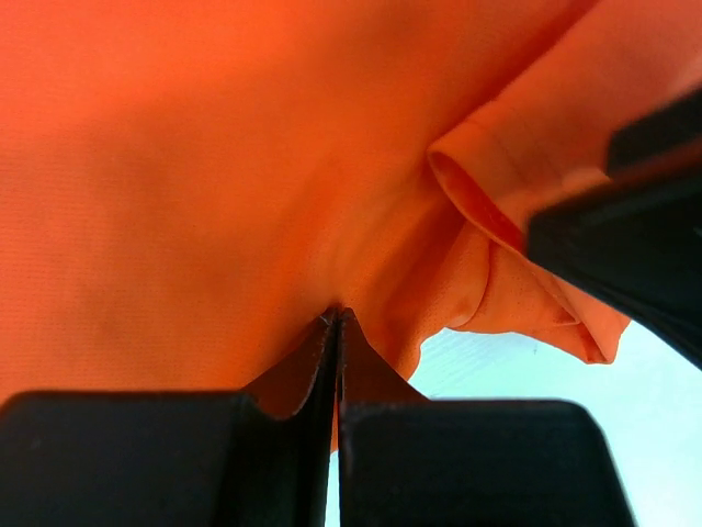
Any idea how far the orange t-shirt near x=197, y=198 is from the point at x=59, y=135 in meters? approximately 0.036 m
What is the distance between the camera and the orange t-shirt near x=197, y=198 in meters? approximately 0.122 m
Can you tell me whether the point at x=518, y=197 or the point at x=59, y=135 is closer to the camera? the point at x=59, y=135
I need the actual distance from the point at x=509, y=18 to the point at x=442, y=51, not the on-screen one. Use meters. approximately 0.026 m
